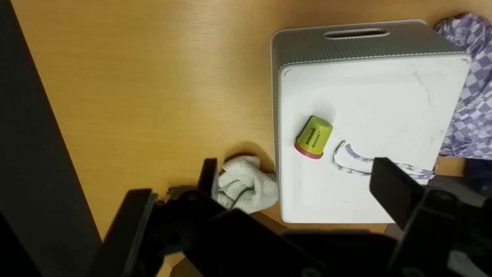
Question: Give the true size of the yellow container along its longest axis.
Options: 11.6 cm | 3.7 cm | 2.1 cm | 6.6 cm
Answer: 6.6 cm

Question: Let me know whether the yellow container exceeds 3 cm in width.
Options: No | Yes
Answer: Yes

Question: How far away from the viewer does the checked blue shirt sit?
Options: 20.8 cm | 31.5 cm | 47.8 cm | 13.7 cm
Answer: 47.8 cm

